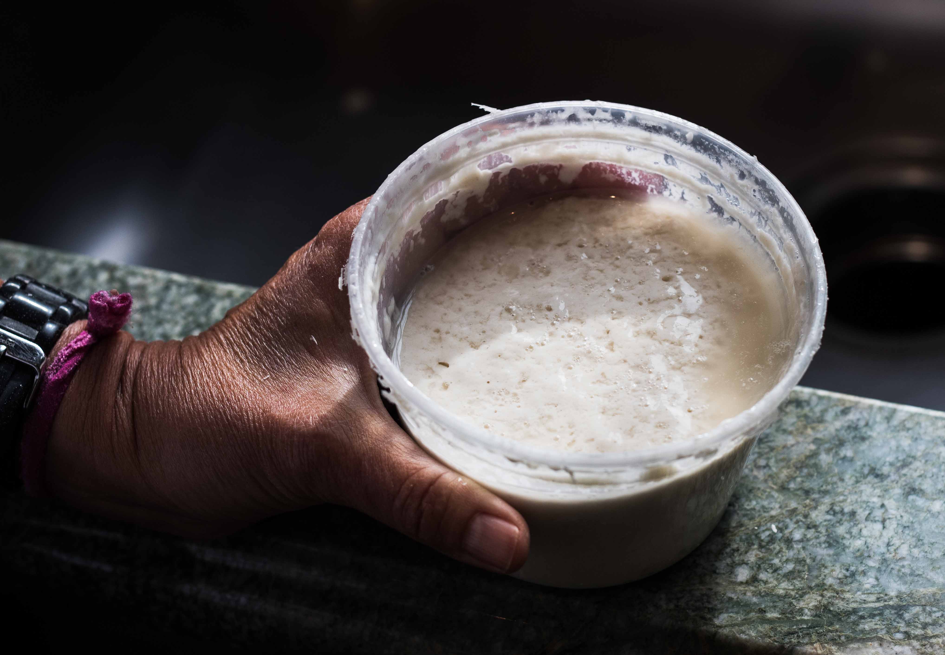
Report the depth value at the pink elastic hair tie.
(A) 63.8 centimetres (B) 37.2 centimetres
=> B
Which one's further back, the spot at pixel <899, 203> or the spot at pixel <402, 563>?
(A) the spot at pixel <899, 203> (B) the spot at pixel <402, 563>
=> A
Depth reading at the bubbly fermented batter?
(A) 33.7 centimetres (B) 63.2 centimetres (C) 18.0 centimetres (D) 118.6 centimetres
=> A
